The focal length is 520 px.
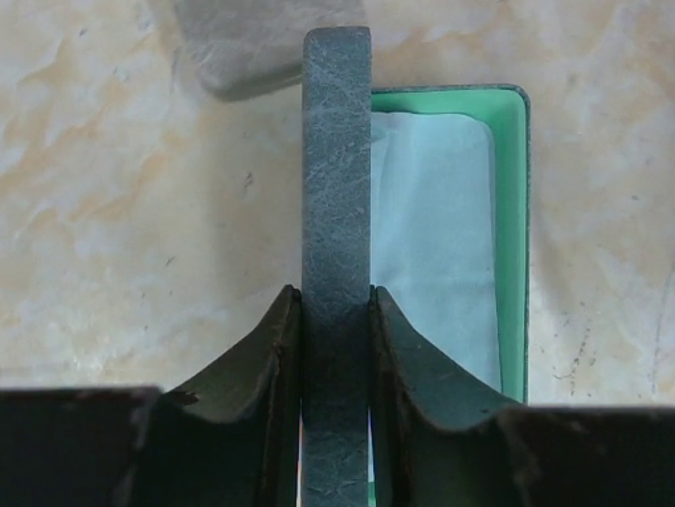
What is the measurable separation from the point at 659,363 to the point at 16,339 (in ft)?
0.952

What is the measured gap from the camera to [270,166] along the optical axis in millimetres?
220

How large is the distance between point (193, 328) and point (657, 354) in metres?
0.214

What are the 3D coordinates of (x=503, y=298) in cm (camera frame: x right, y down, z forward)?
(6.3, 1.7, 19.8)

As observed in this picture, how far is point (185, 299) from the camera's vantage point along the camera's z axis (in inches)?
8.80

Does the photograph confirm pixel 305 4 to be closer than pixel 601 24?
Yes

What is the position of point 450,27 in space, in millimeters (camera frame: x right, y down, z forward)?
(49, -98, 220)

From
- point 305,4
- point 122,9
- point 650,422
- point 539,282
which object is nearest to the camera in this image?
point 650,422

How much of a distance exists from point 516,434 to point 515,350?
6.92 inches

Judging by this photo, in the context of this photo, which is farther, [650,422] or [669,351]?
[669,351]

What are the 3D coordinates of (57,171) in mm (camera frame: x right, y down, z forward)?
(-118, -34, 214)

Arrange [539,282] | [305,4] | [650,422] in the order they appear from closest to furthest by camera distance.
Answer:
[650,422] → [305,4] → [539,282]

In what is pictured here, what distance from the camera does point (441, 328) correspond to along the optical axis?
20.3 centimetres

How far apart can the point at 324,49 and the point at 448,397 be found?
0.292 ft

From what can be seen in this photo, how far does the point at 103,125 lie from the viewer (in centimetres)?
21.3

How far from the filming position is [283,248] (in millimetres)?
224

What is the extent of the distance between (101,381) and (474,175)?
179 millimetres

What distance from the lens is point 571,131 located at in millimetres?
229

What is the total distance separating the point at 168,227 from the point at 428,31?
14.0 cm

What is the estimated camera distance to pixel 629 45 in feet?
0.745

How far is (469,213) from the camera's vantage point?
200 mm

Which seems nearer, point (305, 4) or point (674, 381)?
point (305, 4)

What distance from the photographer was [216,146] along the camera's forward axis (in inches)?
8.57
